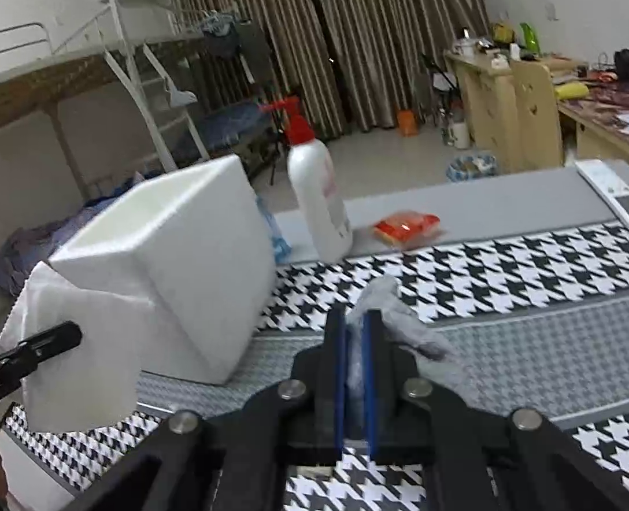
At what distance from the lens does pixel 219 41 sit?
2.580 m

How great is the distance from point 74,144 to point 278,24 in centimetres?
243.0

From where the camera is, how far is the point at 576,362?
21.0 cm

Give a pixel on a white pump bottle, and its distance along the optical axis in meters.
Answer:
(318,193), 0.388 meters

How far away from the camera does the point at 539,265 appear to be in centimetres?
31.0

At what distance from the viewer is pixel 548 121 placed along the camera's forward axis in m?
0.824

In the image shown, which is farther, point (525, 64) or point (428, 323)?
point (525, 64)

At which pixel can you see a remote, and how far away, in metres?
(618, 193), 0.317 metres

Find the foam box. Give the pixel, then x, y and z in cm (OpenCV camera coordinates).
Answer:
(167, 262), at (-11.6, 0.7, 26.3)

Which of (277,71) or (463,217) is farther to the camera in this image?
(277,71)

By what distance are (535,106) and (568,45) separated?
1085 millimetres

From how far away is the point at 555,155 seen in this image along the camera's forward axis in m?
0.856

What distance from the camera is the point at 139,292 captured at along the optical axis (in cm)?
26.2

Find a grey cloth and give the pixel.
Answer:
[399, 326]

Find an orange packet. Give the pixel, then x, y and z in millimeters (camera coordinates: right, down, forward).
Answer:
[407,228], at (109, -32, 404)

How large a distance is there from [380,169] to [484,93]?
3.712 ft

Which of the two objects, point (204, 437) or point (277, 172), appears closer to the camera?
point (204, 437)

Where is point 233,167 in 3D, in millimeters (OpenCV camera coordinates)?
(-86, -90, 356)

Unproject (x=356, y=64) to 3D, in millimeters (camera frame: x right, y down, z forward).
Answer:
(407, -2009, 3337)

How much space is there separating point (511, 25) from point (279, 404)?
3.209 metres

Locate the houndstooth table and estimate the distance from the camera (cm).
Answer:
[555,297], 26.9 cm

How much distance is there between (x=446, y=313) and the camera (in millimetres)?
309

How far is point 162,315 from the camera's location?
0.893 feet
